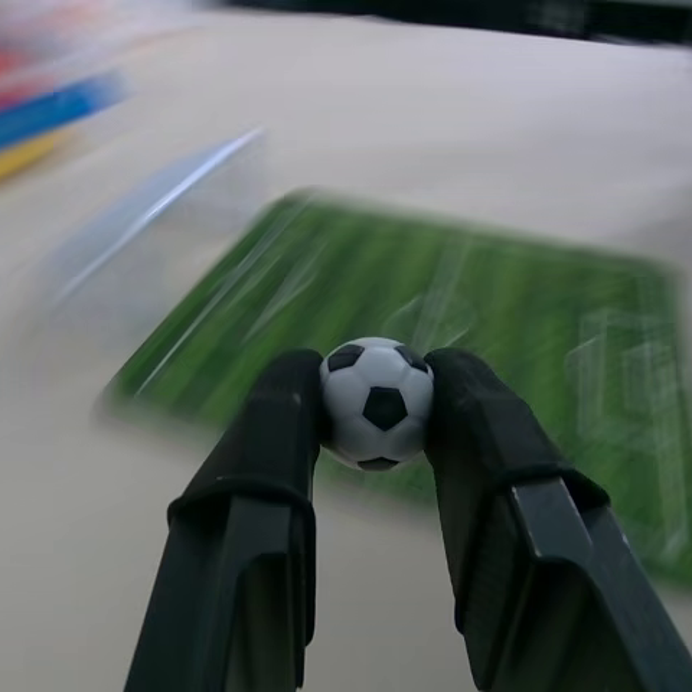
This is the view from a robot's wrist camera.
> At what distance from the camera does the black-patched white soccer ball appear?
About 3.4in
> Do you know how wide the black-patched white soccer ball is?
About 0.6in
